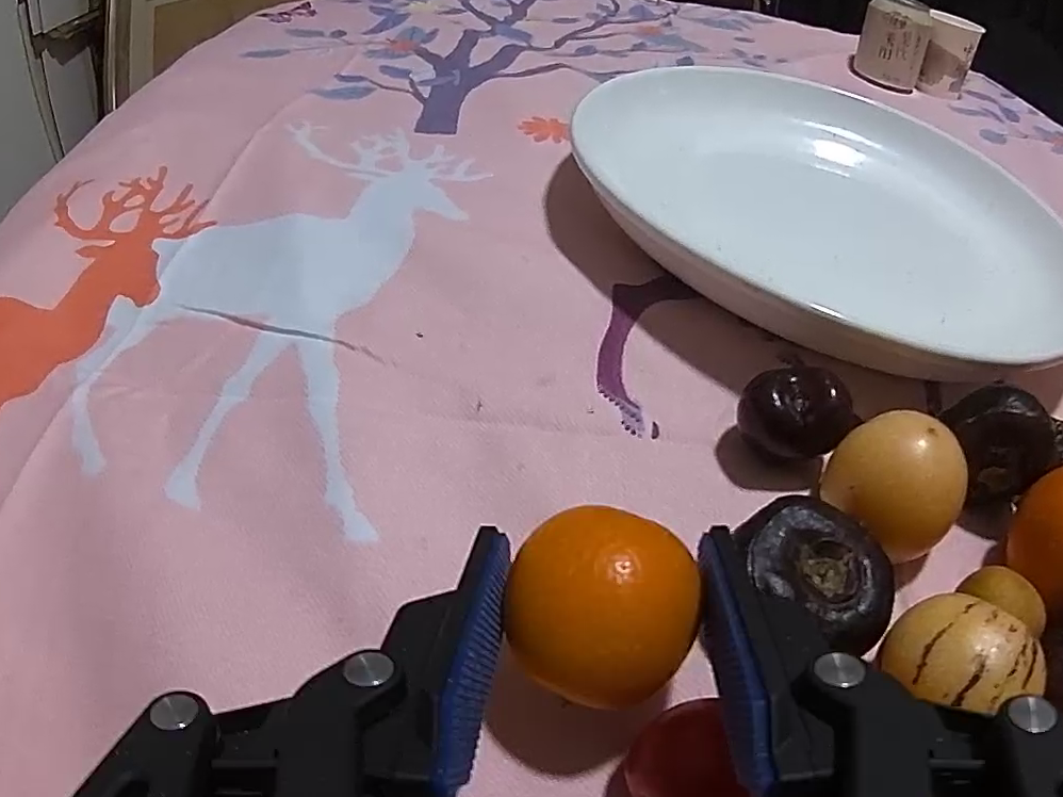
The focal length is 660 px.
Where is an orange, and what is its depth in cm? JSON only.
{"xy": [601, 599], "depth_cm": 9.8}
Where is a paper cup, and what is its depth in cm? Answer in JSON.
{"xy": [897, 22], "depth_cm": 49.0}
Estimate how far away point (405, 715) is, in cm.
6.9
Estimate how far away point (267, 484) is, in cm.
15.6
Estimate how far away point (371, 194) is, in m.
0.259
